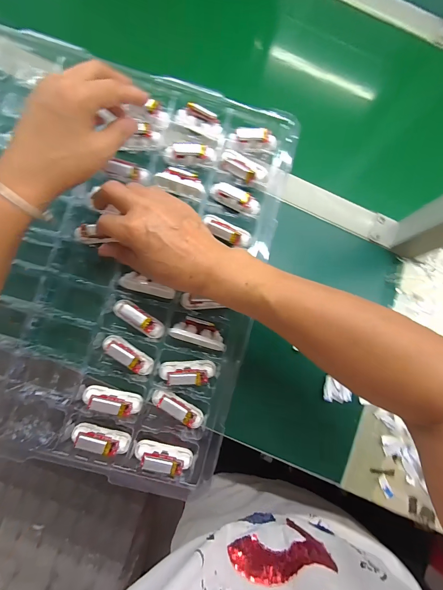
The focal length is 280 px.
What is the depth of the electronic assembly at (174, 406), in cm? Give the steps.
Edges: (153, 392), (202, 424)
True size: about 6.5 cm
Apparent size = sqrt((202 - 153)^2 + (424 - 392)^2) = 59 px
Distance = focal length * true size / apparent size = 280 * 6.5 / 59 = 30.8 cm
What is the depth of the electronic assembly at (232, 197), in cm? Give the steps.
Edges: (211, 187), (259, 210)
True size: about 6.6 cm
Apparent size = sqrt((259 - 211)^2 + (210 - 187)^2) = 53 px
Distance = focal length * true size / apparent size = 280 * 6.6 / 53 = 34.9 cm
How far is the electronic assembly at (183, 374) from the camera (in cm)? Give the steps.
Edges: (158, 373), (216, 373)
True size: about 6.5 cm
Apparent size = 216 - 158 = 58 px
Distance = focal length * true size / apparent size = 280 * 6.5 / 58 = 31.4 cm
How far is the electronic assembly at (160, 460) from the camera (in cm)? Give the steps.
Edges: (134, 452), (191, 465)
True size: about 6.4 cm
Apparent size = sqrt((191 - 134)^2 + (465 - 452)^2) = 58 px
Distance = focal length * true size / apparent size = 280 * 6.4 / 58 = 30.9 cm
